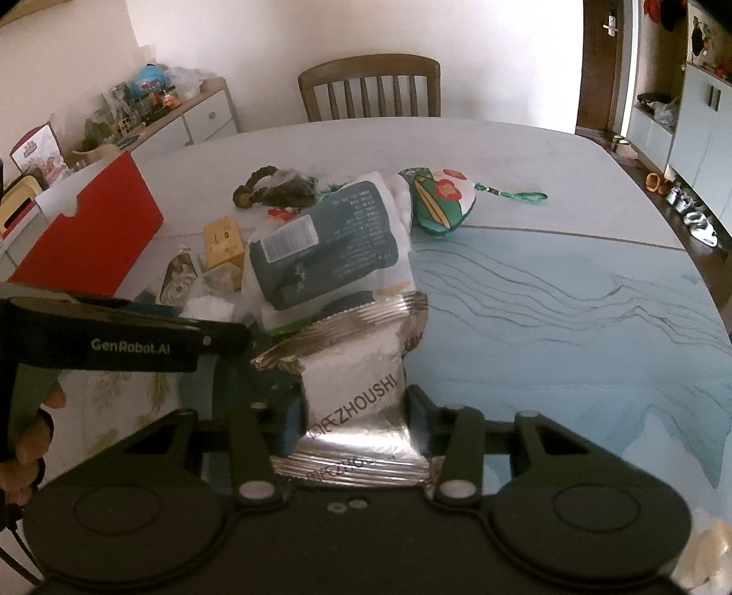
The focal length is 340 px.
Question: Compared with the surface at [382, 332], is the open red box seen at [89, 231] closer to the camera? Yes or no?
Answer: No

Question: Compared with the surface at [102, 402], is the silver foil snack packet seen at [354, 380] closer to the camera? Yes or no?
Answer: Yes

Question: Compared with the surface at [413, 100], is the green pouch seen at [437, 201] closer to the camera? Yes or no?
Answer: Yes

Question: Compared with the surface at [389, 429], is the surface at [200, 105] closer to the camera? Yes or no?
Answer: No

